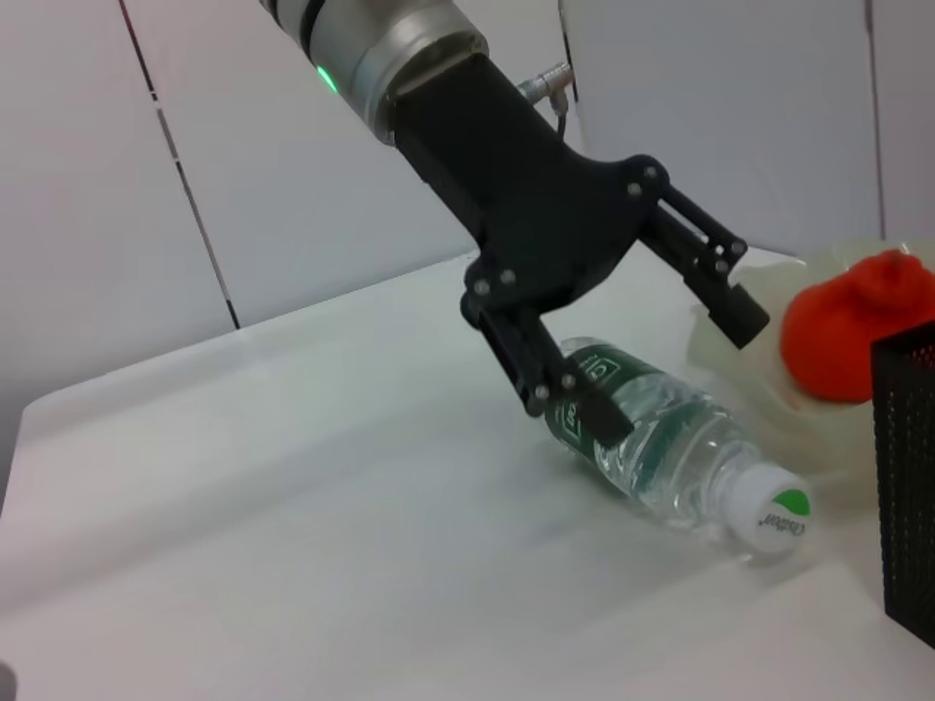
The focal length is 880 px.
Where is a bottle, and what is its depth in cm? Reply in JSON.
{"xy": [690, 466], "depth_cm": 38.0}
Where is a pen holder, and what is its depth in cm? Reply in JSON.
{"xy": [903, 357], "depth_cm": 27.6}
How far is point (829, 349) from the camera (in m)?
0.455
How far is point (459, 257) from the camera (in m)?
0.907
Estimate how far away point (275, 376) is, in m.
0.707
